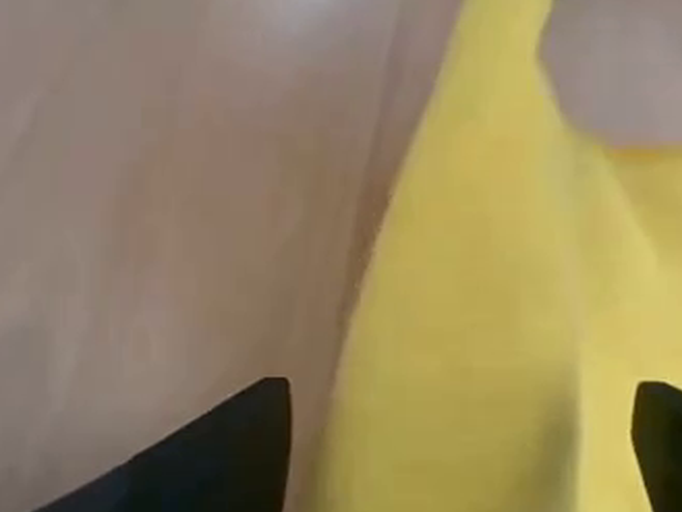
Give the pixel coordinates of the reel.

no reel in view

how far between the point at x=676, y=428 and the cloth at x=498, y=324
Give it in centimetres.

3.6 centimeters

